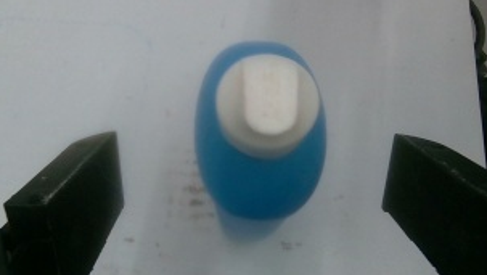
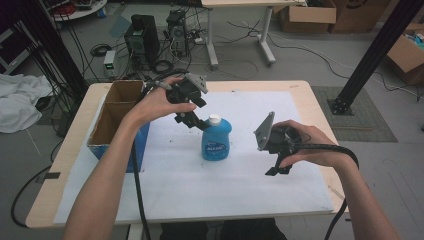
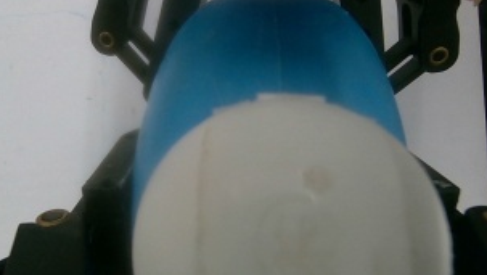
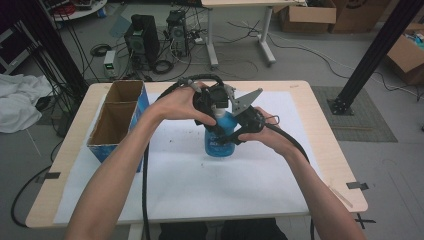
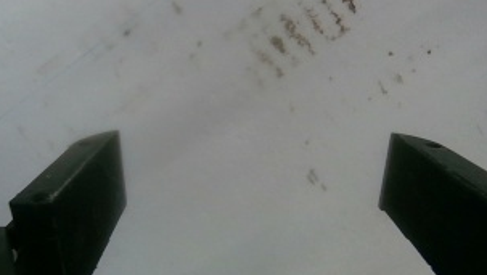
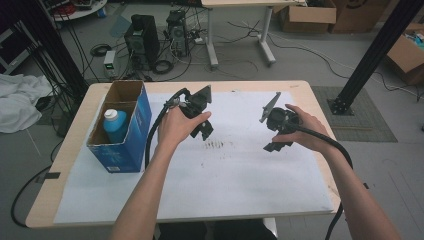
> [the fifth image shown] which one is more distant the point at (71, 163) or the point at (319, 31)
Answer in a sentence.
The point at (319, 31) is deeper.
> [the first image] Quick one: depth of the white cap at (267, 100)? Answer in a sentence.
That's 10.1 centimeters.
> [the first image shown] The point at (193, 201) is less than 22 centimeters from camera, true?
no
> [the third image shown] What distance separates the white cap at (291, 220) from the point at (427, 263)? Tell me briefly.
Around 2.6 centimeters.
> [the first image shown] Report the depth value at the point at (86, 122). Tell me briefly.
Roughly 30.3 centimeters from the viewpoint.
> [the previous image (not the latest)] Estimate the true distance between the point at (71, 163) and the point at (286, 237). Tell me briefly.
About 16.6 centimeters.
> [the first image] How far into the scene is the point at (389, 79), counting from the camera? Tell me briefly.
About 32.7 centimeters.
